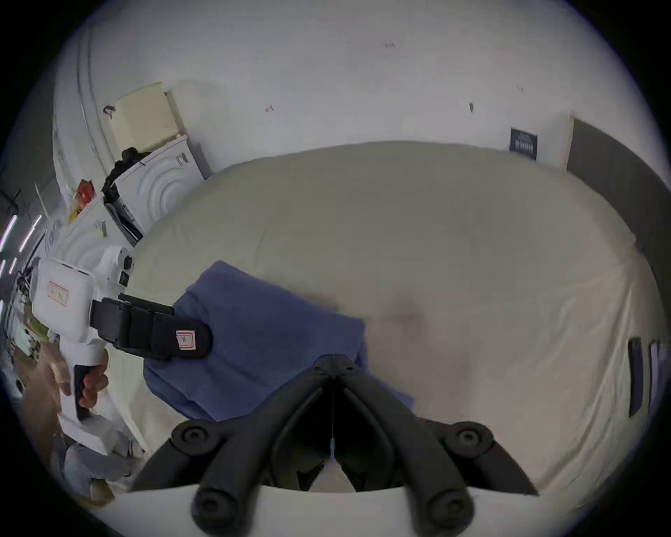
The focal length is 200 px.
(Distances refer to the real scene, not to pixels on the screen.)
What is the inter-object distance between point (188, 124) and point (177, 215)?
0.869 metres

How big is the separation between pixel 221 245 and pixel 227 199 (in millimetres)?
298

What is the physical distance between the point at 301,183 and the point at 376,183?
21.4 cm

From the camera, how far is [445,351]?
0.170 m

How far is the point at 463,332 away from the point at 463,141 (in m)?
0.953

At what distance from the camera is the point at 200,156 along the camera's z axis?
107.0 cm

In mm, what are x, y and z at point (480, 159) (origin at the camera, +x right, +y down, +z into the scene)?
(488, -371, 486)

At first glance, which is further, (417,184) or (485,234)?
(417,184)

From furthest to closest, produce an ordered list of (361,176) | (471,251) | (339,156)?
(339,156) > (361,176) > (471,251)

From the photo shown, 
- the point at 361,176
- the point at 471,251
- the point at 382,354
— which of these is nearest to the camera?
the point at 382,354

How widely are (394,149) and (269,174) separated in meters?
0.472

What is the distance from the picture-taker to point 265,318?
0.151 metres

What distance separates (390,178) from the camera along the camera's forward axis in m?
0.439

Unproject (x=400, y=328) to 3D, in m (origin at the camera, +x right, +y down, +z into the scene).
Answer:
(0.069, 0.064, 0.197)

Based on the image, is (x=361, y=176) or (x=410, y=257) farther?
(x=361, y=176)

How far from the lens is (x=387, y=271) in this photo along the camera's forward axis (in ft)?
0.823

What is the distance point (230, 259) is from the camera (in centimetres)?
33.6

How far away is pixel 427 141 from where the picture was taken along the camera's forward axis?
29.17 inches

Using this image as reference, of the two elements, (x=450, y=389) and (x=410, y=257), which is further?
(x=410, y=257)

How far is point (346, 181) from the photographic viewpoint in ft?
1.527

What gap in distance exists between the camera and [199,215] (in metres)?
0.554

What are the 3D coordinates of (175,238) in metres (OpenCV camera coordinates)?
(-0.501, -0.095, 0.485)

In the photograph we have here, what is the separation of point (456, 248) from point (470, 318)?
11.2 cm
